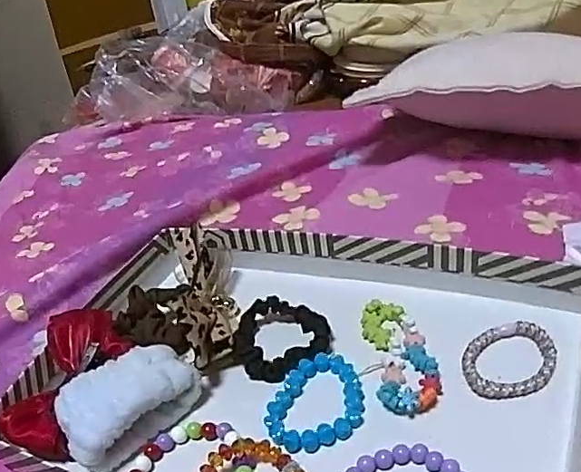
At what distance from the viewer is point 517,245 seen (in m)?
0.420

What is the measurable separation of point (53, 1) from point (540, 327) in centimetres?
153.4

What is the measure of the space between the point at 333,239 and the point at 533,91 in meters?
0.267

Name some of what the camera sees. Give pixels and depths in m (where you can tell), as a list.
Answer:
- silver ring bracelet (508,359)
- black scrunchie (285,341): 0.359 m
- blue bracelet (314,404)
- pale cushion (556,87): 0.478 m
- white fluffy band (126,409)

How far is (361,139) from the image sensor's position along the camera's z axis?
0.627m

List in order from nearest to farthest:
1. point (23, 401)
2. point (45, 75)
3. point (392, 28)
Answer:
point (23, 401) < point (392, 28) < point (45, 75)

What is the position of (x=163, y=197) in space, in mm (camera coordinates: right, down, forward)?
(-143, -48, 625)

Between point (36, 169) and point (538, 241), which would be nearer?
point (538, 241)

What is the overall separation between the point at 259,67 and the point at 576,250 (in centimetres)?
71.9

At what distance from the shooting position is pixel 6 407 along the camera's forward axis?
0.309m

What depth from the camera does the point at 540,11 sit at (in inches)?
30.18

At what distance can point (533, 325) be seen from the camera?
31.6 centimetres

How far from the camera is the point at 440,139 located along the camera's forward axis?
0.621 metres

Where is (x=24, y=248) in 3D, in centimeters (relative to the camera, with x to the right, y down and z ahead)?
(-30.9, -0.1, 60.0)

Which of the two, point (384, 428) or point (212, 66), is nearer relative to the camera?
point (384, 428)

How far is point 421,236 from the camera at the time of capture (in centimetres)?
45.1

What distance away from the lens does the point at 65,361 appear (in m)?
0.336

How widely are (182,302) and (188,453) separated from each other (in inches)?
3.44
